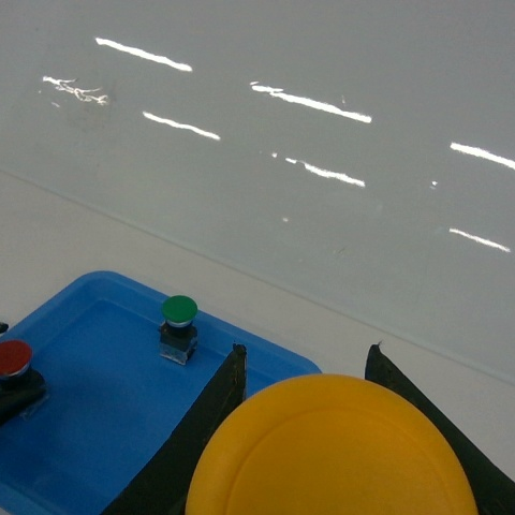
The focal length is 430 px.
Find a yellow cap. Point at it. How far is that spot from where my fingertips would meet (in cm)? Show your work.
Where the fingertips would meet: at (302, 364), depth ~ 10.1 cm
Yellow cap: at (323, 444), depth ~ 6.3 cm
Forward = object depth - fingertip depth = 6.3 - 10.1 = -3.8 cm
Right of the fingertips ~ 0.0 cm
Down from the fingertips ~ 0.3 cm
Total distance = sqrt(forward**2 + right**2 + down**2) = sqrt((-3.8)**2 + 0.0**2 + 0.3**2) = 3.8 cm
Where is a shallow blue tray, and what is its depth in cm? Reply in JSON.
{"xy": [65, 458], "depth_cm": 38.1}
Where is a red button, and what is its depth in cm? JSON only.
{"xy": [8, 358], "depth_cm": 37.0}
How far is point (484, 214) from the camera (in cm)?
53.7
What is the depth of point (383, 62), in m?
0.534
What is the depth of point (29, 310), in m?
0.513
